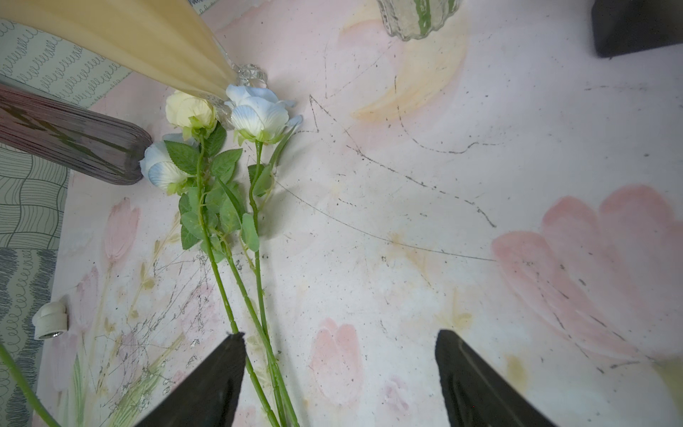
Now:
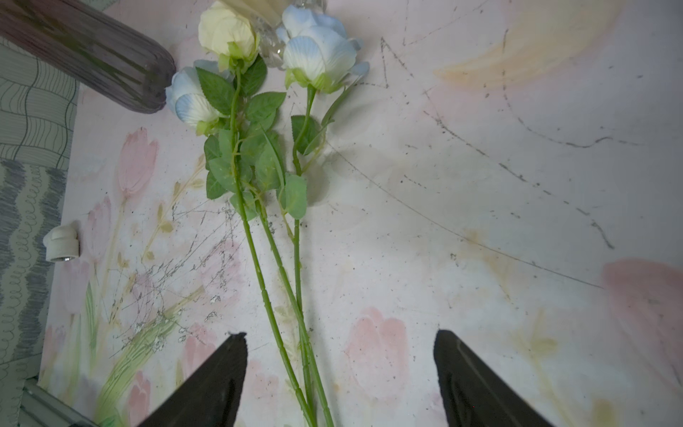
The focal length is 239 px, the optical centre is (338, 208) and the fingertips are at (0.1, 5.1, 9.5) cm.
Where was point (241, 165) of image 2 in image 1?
[208, 214]
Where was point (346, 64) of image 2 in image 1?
[281, 120]
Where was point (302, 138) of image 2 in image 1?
[255, 183]
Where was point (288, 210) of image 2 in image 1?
[248, 245]
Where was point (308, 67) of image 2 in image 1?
[251, 127]
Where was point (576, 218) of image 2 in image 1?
[466, 208]
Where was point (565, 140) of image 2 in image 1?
[447, 150]
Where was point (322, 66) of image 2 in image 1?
[260, 125]
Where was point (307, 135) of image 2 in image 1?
[259, 180]
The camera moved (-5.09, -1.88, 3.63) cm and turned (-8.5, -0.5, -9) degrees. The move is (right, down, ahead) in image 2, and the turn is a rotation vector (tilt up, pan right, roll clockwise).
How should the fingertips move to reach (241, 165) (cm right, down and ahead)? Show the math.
In image 1: (208, 214)
Lens distortion: small
Corrected for the turn = (208, 214) rotated by (8.5, 0.5, 9) degrees = (212, 158)
Parallax in x = 212 - 241 = -29 px
Pixels from centre = 212 - 338 = -126 px
Depth = (focal length * move right - pixels from centre * move ahead) / parallax = (239 * (-5.09) - (-126) * 3.63) / (-29) = (-1216.51 - (-457.38)) / (-29) = -759.13 / (-29) = 26.2 cm
Right of the camera ~ -10.6 cm
Down from the camera ~ -4.4 cm
Offset = (right, down, depth) - fingertips = (-10.6, -4.4, 26.2) - (0.1, 5.1, 9.5) = (-10.7, -9.5, 16.7) cm
Would the fingertips close on that exact spot? no
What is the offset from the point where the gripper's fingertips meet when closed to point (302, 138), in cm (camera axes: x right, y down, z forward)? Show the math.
In image 1: (255, 183)
Lens distortion: small
Corrected for the turn = (255, 183) rotated by (8.5, 0.5, 9) degrees = (263, 134)
Parallax in x = 263 - 302 = -39 px
Pixels from centre = 263 - 338 = -75 px
Depth = (focal length * move right - pixels from centre * move ahead) / parallax = (239 * (-5.09) - (-75) * 3.63) / (-39) = (-1216.51 - (-272.25)) / (-39) = -944.26 / (-39) = 24.2 cm
Right of the camera ~ -3.6 cm
Down from the camera ~ -6.6 cm
Offset = (right, down, depth) - fingertips = (-3.6, -6.6, 24.2) - (0.1, 5.1, 9.5) = (-3.7, -11.7, 14.7) cm
Would the fingertips close on that exact spot? no
